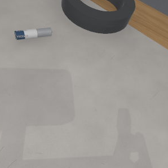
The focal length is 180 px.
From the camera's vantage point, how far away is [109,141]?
0.561 feet

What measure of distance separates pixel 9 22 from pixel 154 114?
0.214 metres

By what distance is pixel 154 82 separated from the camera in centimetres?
22.7

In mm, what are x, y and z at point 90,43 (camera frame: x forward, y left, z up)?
(240, -9, 55)

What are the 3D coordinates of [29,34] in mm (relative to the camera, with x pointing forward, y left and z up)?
(215, 66, 60)

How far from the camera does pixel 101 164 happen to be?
0.518 feet

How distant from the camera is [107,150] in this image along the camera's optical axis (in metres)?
0.166

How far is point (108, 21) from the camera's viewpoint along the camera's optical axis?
9.41 inches

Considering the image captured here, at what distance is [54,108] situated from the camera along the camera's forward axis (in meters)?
0.178

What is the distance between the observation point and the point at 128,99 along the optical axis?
7.99 inches

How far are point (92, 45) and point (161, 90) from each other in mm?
108

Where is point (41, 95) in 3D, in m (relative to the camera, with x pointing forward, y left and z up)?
(0.183, 0.044, -0.013)

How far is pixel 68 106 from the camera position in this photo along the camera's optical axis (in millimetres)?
182

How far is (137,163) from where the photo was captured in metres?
0.165

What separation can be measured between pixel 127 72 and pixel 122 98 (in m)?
0.042
